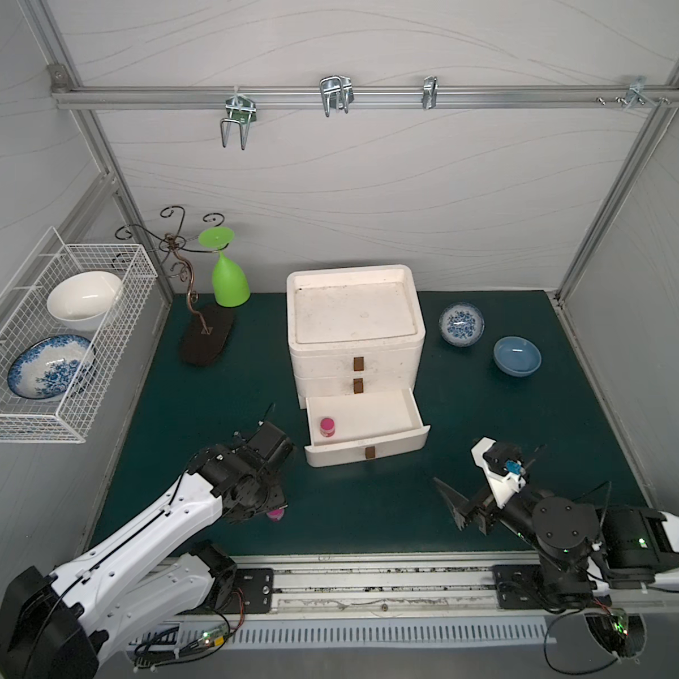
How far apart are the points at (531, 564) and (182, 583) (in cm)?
61.1
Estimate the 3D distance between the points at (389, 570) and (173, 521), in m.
0.46
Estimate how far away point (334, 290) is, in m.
0.92
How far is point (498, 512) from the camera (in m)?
0.58
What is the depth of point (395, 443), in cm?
87.4
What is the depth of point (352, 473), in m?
0.91
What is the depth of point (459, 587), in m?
0.77
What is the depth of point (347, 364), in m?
0.84
